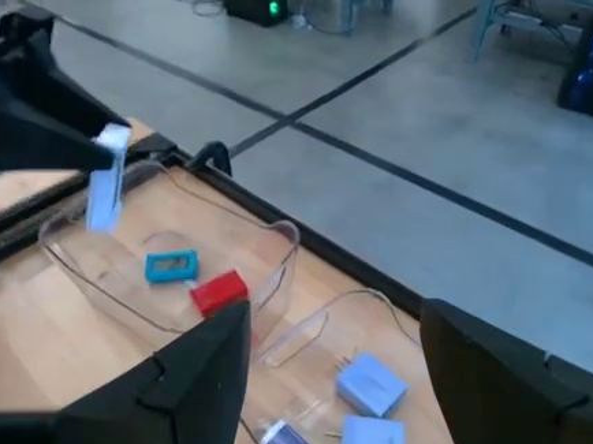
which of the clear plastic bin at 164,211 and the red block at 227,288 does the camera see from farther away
the clear plastic bin
